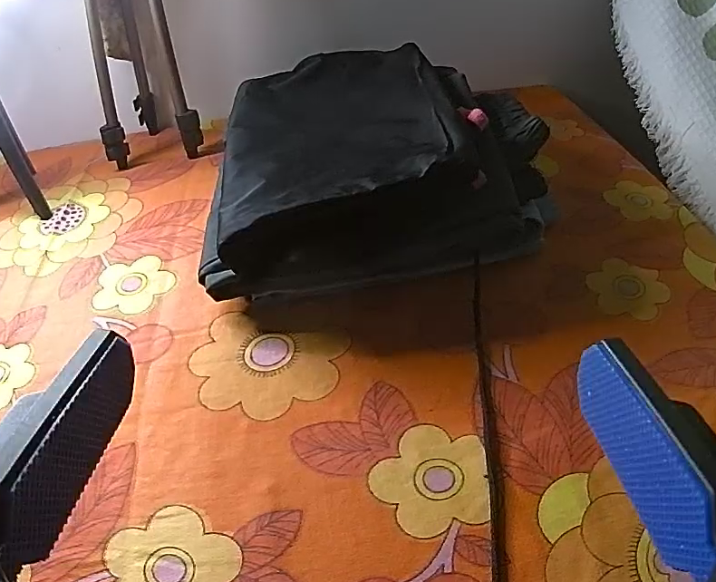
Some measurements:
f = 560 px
Find the orange flowered bedspread and give the pixel.
=> (259, 472)
Now find how far the black drawstring near (492, 472) is from pixel (265, 536). (in mm)
=> Approximately 121 mm.
Distance of pixel (595, 154) relative to pixel (258, 555) in mm?
=> Approximately 473 mm.
